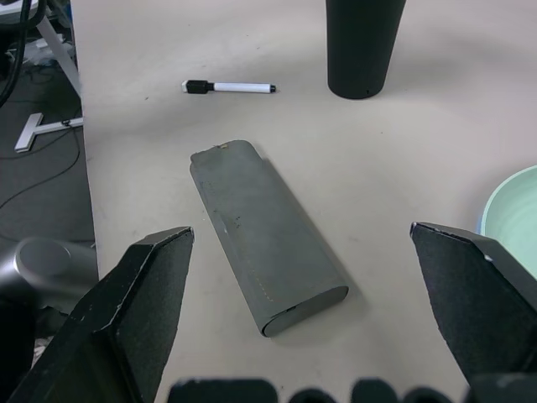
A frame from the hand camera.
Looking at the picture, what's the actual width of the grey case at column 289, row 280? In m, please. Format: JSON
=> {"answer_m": 0.056}
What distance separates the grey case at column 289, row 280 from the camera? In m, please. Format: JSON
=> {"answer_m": 0.193}
